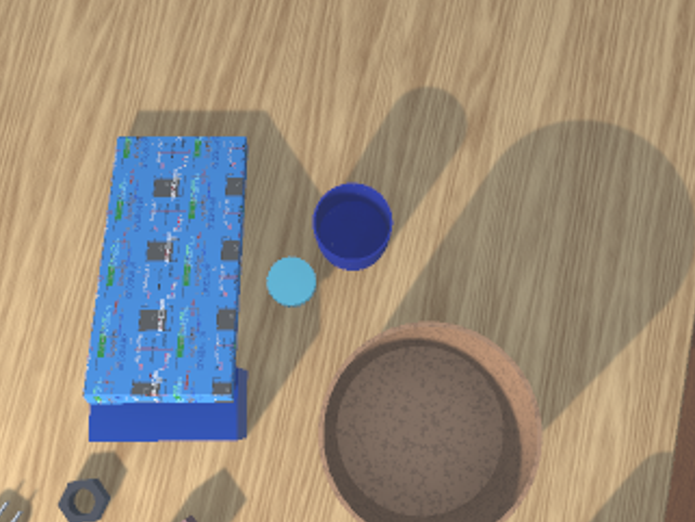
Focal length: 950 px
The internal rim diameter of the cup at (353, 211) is 2 inches.
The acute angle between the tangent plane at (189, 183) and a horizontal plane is 18 degrees.
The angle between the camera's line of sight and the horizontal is 81 degrees.
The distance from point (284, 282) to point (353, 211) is 3 inches.
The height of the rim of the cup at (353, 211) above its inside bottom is 2 inches.
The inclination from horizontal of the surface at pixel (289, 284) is 0 degrees.
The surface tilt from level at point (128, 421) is 0 degrees.
